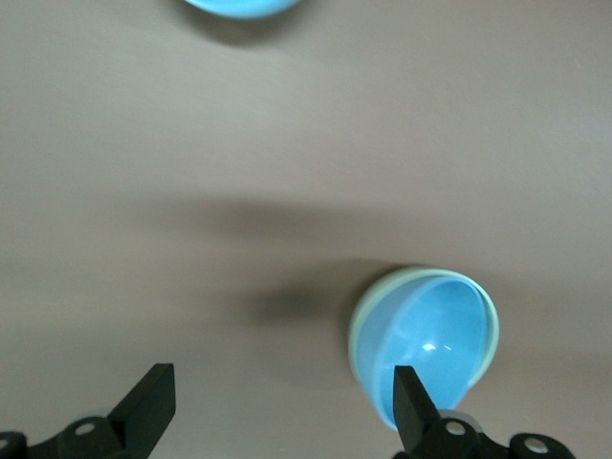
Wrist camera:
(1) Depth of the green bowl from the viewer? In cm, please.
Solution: around 30.8 cm
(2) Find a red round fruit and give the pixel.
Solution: I can't spot any red round fruit.
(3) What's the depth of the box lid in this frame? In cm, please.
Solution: I don't see any box lid in this image.
